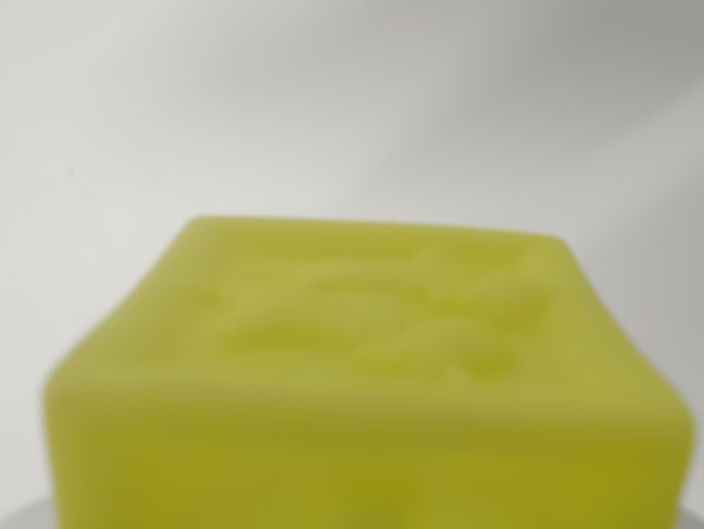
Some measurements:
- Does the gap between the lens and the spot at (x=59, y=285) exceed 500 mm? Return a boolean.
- false
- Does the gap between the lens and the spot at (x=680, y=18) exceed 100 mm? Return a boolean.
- true
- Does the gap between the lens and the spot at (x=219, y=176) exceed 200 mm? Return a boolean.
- true
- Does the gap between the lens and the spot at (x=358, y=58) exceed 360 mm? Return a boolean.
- false
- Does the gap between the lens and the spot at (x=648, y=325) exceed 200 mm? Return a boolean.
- true
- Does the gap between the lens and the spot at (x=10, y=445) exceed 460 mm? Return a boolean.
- false
